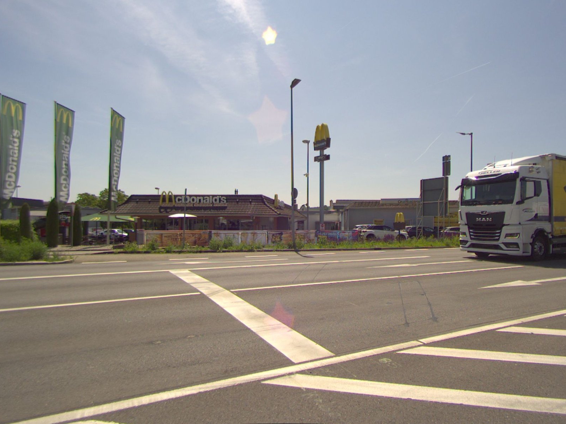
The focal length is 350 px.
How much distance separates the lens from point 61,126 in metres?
23.4

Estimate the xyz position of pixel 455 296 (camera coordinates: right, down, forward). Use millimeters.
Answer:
(3380, 1601, 6774)

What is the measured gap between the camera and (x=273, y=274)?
957cm

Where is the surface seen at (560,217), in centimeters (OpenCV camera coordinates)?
(1108, 20, 1373)

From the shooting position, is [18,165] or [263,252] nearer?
[263,252]

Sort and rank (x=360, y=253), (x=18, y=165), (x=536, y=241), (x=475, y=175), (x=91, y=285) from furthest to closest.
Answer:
(x=18, y=165) > (x=360, y=253) > (x=475, y=175) > (x=536, y=241) > (x=91, y=285)

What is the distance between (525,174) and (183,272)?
12569 mm

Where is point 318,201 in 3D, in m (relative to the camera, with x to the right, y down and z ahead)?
(4.56, -1.30, 44.85)

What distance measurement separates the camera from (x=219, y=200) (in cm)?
3092

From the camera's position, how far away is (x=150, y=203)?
32307 millimetres

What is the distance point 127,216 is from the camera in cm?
3117

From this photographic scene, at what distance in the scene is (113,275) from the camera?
9632 mm

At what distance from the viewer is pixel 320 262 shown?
12.8 meters

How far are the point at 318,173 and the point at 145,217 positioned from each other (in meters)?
21.8

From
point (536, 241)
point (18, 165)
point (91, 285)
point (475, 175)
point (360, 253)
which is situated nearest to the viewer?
point (91, 285)

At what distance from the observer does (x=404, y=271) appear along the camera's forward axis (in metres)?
10.1

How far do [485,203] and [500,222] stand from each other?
93cm

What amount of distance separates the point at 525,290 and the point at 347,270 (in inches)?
174

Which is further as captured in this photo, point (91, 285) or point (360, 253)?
point (360, 253)

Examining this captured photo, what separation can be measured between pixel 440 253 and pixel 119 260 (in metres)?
14.2

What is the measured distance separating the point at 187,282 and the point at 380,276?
4.91m

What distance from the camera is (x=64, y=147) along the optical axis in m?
23.6
